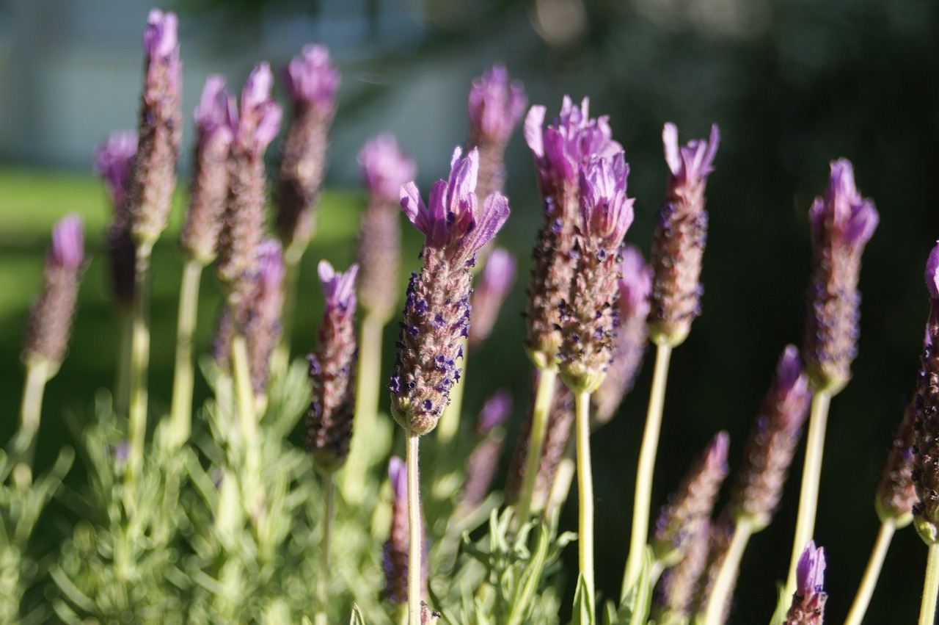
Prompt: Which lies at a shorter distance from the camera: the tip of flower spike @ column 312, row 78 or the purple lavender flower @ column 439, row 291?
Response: purple lavender flower

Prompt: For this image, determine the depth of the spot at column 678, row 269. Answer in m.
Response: 0.229

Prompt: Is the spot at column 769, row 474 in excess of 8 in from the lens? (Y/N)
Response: Y.

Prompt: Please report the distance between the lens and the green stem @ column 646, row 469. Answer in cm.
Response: 23.2

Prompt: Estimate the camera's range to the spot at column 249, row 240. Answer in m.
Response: 0.257

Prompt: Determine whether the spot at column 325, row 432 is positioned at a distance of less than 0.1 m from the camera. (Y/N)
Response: N.

